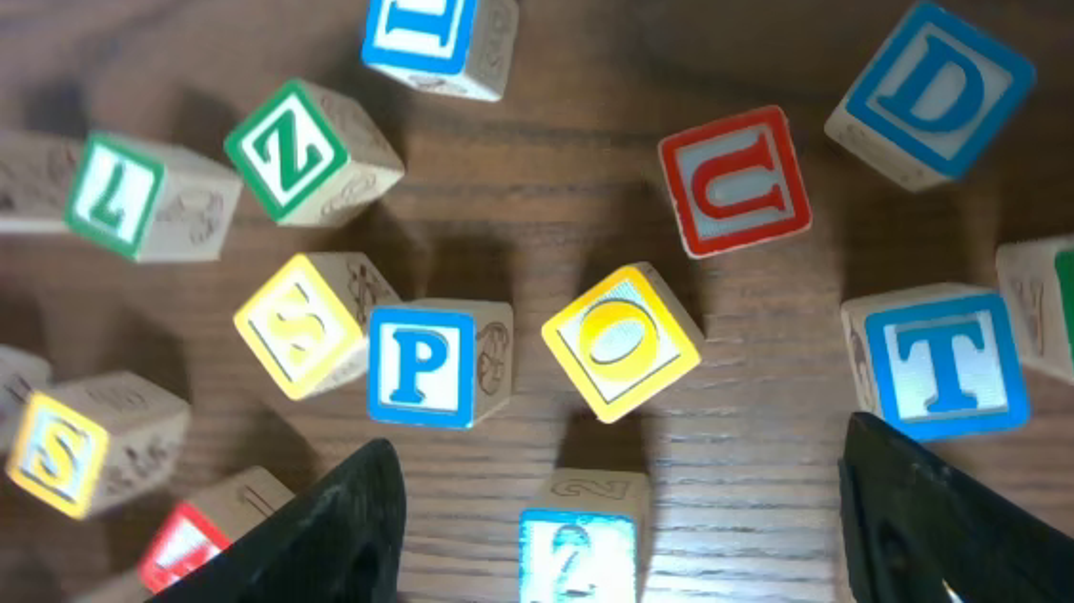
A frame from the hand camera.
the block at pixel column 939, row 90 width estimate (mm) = 32
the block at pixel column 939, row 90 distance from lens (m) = 0.136
